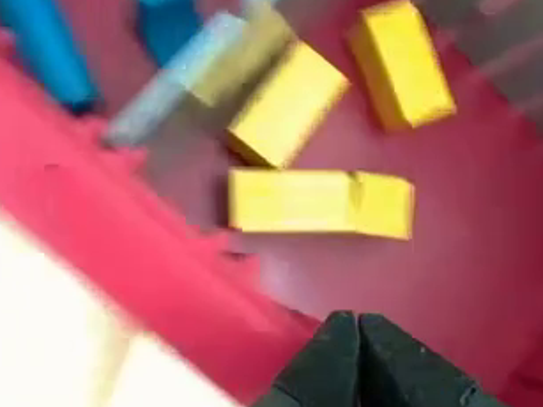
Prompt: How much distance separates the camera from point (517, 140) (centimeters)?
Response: 32.4

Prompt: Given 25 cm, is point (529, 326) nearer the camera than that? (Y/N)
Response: N

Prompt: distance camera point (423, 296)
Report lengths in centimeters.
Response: 30.4

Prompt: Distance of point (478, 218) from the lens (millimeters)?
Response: 315

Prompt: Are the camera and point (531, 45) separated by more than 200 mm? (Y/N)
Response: Y

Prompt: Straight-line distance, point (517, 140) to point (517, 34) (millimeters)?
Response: 65

